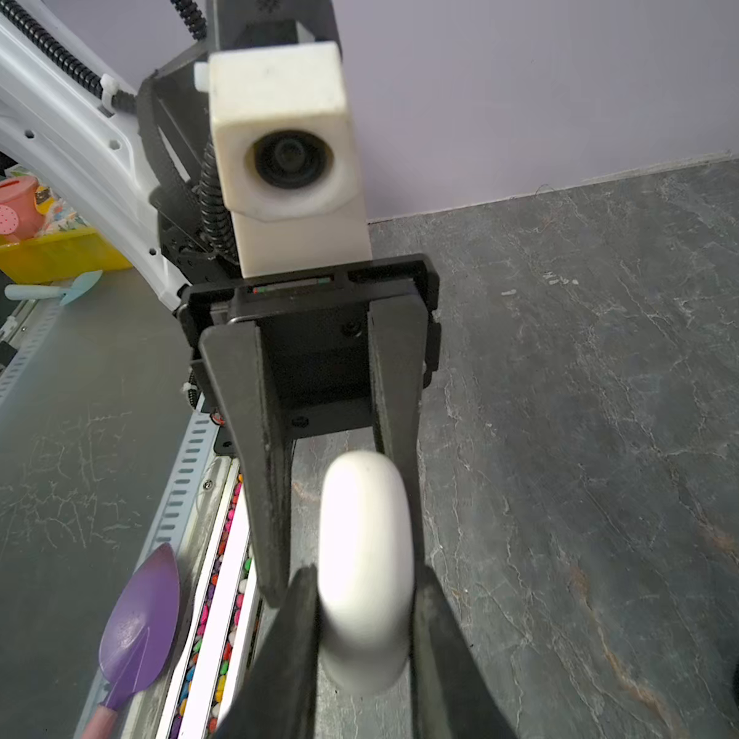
- Is the white charging case more than 3 cm in width?
= Nope
- The desk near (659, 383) — depth? (Unit: cm) Just the number.
= 36.6
- Not the pixel distance, the real one: how far is the desk from the white charging case near (363, 512)? (Unit: cm) Just the number.
= 38.1
